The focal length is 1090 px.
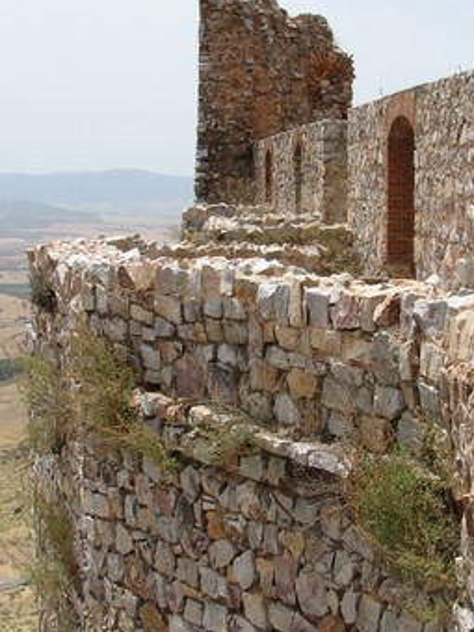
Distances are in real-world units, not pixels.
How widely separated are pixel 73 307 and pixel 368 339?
2611mm

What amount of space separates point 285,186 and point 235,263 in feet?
33.5

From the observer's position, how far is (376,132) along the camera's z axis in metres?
9.54

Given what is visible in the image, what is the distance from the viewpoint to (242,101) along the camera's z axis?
61.0 ft

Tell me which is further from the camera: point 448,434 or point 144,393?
point 144,393

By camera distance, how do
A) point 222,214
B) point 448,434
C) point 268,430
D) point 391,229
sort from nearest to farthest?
point 448,434, point 268,430, point 391,229, point 222,214

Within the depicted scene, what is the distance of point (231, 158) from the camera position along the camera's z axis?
18.7 meters

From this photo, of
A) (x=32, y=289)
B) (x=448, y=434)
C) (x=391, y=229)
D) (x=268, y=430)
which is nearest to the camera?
(x=448, y=434)

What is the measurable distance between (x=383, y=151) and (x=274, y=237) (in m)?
1.30

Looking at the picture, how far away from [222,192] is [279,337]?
47.8ft

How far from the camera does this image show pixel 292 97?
62.0ft

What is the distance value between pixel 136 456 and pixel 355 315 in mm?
2038

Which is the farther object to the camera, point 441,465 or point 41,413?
point 41,413

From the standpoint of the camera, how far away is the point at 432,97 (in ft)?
25.4

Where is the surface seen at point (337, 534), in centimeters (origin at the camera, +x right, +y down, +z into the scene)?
(40, 86, 428)

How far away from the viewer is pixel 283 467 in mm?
4523

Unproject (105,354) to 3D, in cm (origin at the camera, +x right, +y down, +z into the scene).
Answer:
(-68, 20, 568)

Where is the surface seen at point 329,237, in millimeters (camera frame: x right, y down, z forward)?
(885, -751, 10402)

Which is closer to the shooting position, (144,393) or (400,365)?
(400,365)

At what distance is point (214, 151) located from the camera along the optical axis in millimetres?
18651

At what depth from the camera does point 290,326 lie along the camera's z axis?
4412mm

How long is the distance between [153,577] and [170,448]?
0.84 metres

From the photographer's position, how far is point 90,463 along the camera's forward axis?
618 centimetres
